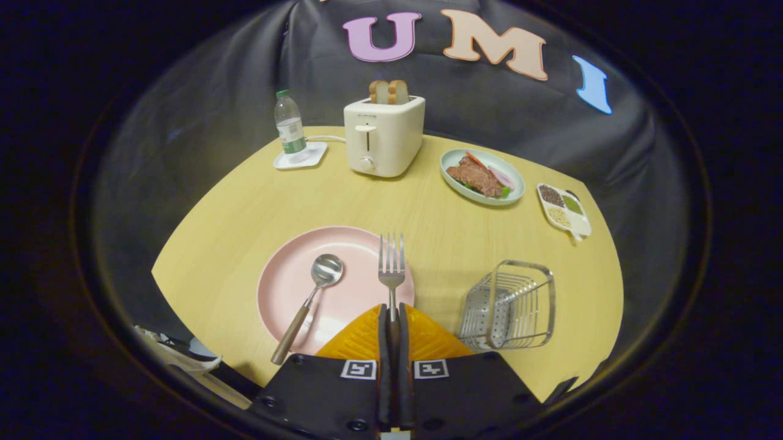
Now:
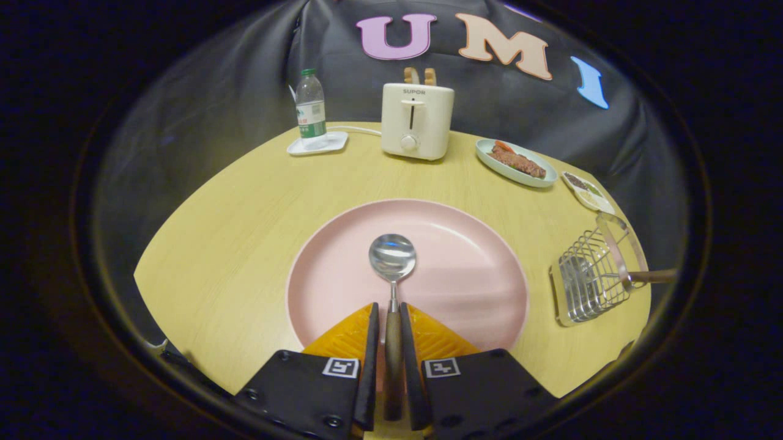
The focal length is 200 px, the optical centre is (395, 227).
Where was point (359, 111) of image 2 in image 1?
hidden
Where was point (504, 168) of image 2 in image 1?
[459, 187]
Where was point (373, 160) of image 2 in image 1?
[341, 176]
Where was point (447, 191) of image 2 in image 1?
[393, 212]
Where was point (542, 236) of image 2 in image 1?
[474, 260]
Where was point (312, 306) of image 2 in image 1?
[274, 300]
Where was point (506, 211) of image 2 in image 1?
[444, 233]
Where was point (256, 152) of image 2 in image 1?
[251, 160]
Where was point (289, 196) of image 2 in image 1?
[270, 212]
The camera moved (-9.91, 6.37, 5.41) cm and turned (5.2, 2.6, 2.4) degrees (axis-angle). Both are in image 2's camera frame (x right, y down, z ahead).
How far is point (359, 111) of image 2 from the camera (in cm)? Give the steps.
Match in image 1: hidden, so can't triangulate
Depth ≈ 62.3 cm
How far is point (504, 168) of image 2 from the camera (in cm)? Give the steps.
Match in image 1: (459, 187)
Lens distortion: too large to triangulate
Depth ≈ 31.7 cm
